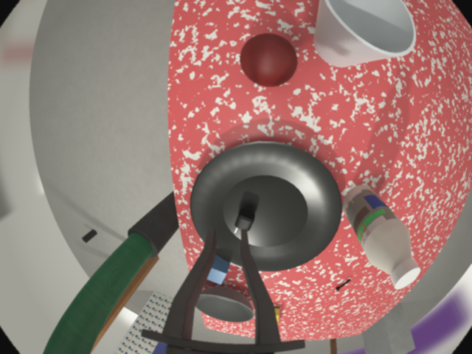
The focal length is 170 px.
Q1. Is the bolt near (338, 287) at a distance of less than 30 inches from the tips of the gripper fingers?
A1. yes

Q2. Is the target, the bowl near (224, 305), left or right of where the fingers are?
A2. left

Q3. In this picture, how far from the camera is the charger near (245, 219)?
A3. 9.3 inches

